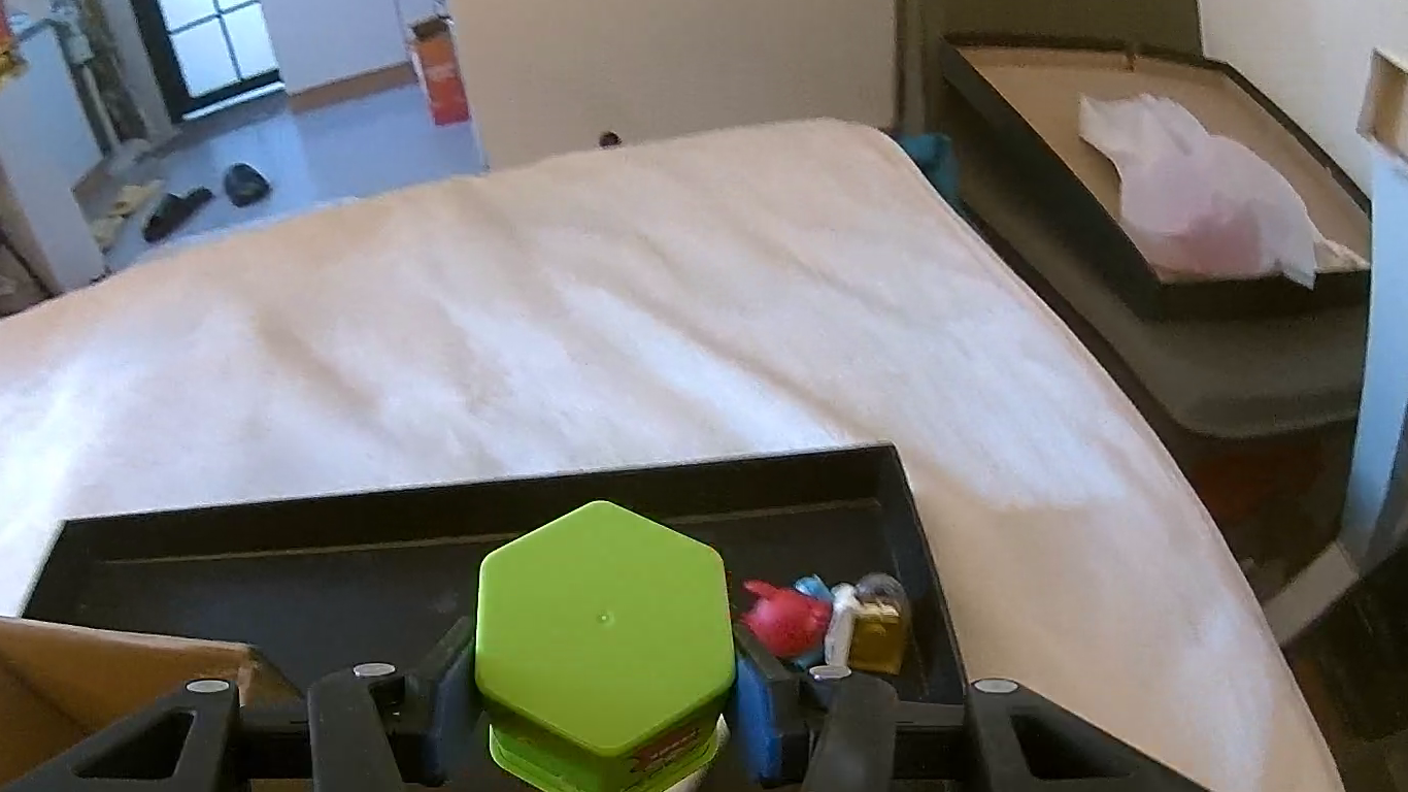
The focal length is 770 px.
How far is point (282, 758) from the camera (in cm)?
8.4
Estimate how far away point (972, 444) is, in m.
0.333
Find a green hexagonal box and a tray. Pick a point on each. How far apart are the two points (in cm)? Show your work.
Green hexagonal box: pixel (604, 657), depth ≈ 11.4 cm
Tray: pixel (296, 564), depth ≈ 33.3 cm
Offset in the image plane ≈ 14.4 cm
Depth offset = 33.3 - 11.4 = 21.9 cm
Straight-line distance = √(offset in the image plane² + depth offset²) = √(14.4² + 21.9²) = 26.2 cm
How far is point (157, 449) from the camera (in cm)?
42.9
